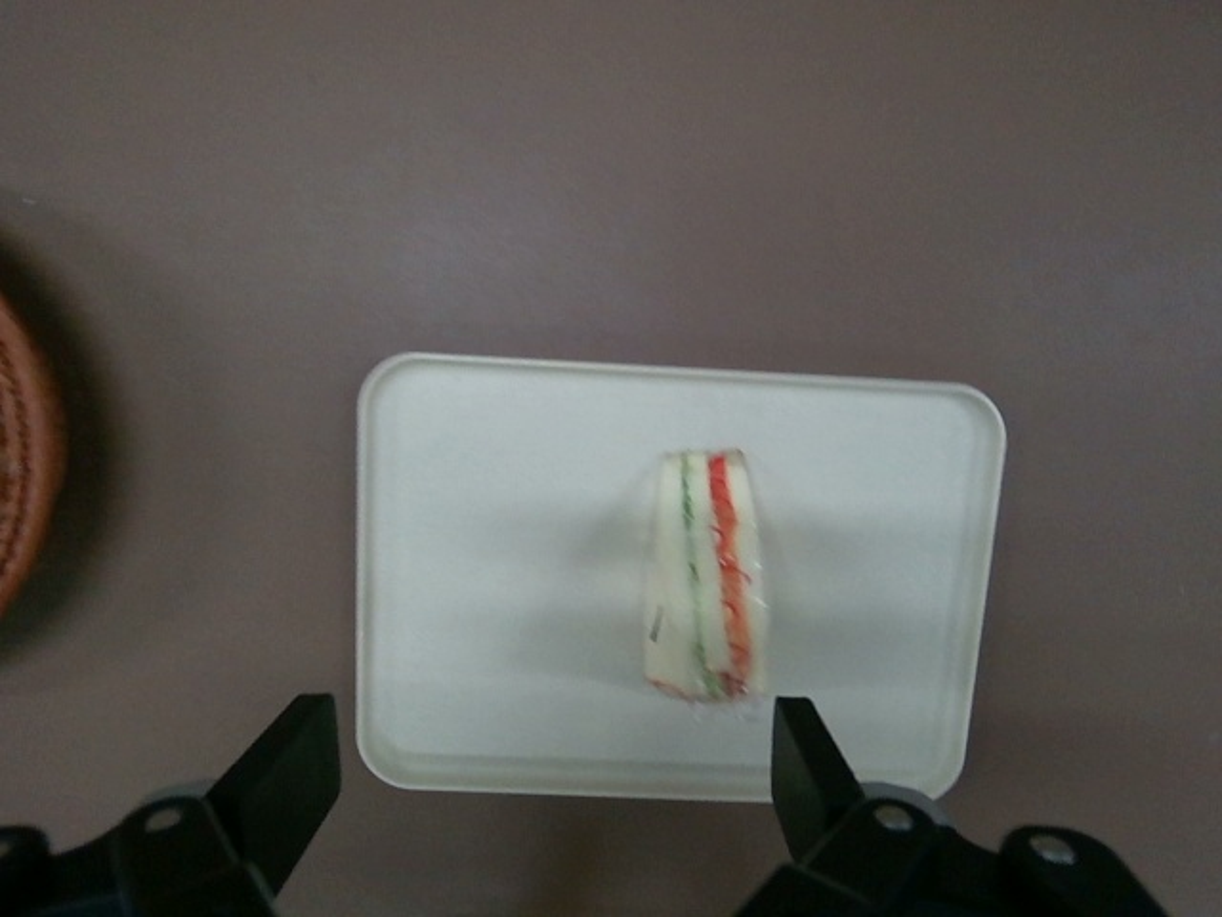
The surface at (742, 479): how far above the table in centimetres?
1.7
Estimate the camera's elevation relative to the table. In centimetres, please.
43.5
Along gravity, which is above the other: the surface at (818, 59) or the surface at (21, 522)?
surface at (21, 522)
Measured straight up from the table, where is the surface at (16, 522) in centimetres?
5.2
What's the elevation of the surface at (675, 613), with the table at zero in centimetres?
7.1
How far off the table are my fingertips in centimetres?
28.0
